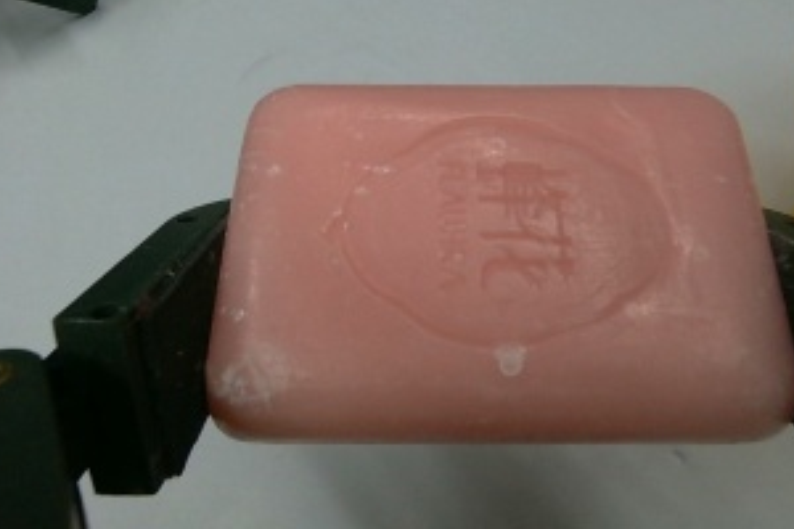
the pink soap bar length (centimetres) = 7
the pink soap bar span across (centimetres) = 5
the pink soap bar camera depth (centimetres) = 7
